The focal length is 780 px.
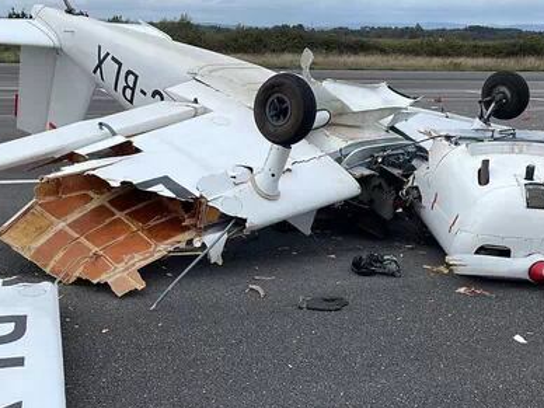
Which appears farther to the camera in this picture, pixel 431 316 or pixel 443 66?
pixel 443 66

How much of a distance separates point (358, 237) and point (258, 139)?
131cm

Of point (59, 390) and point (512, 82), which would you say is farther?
point (512, 82)

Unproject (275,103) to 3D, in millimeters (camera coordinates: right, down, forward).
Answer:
(26, -705, 5505)

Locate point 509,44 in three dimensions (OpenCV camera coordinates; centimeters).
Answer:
(1480, -994, 4875)

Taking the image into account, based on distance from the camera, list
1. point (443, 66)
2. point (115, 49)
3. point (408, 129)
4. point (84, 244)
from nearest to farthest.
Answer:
point (84, 244)
point (408, 129)
point (115, 49)
point (443, 66)

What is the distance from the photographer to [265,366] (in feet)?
15.0

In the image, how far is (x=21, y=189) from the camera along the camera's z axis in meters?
8.79

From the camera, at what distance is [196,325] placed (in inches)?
202

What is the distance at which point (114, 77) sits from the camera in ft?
31.4

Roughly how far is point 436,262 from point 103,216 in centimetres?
280

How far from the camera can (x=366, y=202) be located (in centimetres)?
749

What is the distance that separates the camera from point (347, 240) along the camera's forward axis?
7.23 meters

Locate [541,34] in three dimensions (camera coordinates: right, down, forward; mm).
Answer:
(26562, -16673, 76996)

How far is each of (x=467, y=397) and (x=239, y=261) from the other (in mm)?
2683

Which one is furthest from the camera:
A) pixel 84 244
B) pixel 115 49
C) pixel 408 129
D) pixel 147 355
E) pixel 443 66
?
pixel 443 66

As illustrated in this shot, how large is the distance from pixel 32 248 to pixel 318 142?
2.81m

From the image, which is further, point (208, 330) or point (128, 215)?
point (128, 215)

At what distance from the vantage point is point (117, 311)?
17.5 ft

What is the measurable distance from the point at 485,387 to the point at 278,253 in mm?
2749

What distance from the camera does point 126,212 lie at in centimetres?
652

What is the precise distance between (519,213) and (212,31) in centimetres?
4148

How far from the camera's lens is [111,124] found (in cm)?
707
